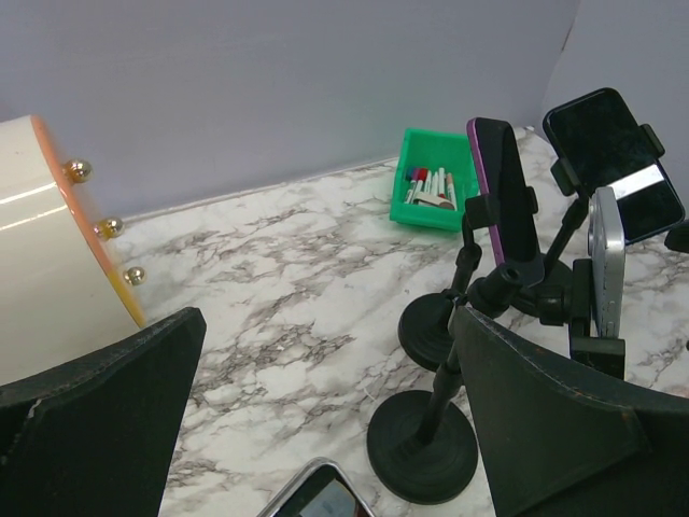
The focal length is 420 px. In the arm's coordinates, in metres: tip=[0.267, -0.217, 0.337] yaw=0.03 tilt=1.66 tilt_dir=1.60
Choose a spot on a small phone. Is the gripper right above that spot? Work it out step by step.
Small phone: at (606, 231)
Going straight down, the gripper lands at: (328, 475)
Offset right in the picture ≈ 0.123 m
Offset up in the picture ≈ 0.049 m
Picture right, in the arm's axes = (cos(yaw), sin(yaw)) = (cos(0.03), sin(0.03)) = (1.000, 0.030)
Picture up, in the arm's axes = (-sin(yaw), cos(yaw)) = (-0.030, 1.000)
Move = offset right · picture right + offset up · picture up = 0.123 · (1.000, 0.030) + 0.049 · (-0.030, 1.000) = (0.122, 0.053) m
Target = tip + move = (0.267, -0.217) + (0.122, 0.053) = (0.389, -0.164) m
Distance to move = √(0.122² + 0.053²) = 0.133 m
Lined up (within 0.02 m)? 0.133 ≥ 0.02, so no
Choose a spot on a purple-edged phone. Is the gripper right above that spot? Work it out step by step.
Purple-edged phone: at (491, 137)
Going straight down, the gripper lands at: (328, 475)
Offset right in the picture ≈ 0.128 m
Offset up in the picture ≈ 0.228 m
Picture right, in the arm's axes = (cos(yaw), sin(yaw)) = (cos(0.03), sin(0.03)) = (1.000, 0.030)
Picture up, in the arm's axes = (-sin(yaw), cos(yaw)) = (-0.030, 1.000)
Move = offset right · picture right + offset up · picture up = 0.128 · (1.000, 0.030) + 0.228 · (-0.030, 1.000) = (0.121, 0.232) m
Target = tip + move = (0.267, -0.217) + (0.121, 0.232) = (0.388, 0.015) m
Distance to move = √(0.121² + 0.232²) = 0.262 m
Lined up (within 0.02 m)? 0.262 ≥ 0.02, so no
